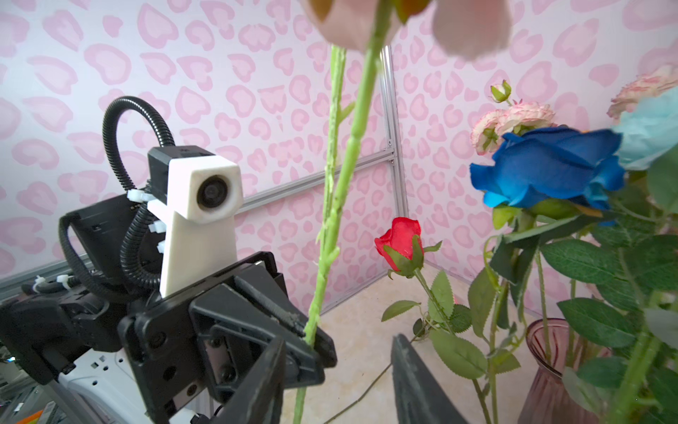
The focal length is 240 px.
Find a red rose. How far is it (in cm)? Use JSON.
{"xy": [406, 227], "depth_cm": 27.9}
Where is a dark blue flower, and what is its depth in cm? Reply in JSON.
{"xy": [559, 162], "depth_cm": 13.0}
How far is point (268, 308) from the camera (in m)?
0.135
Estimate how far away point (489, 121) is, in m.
0.424
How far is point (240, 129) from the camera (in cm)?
62.5
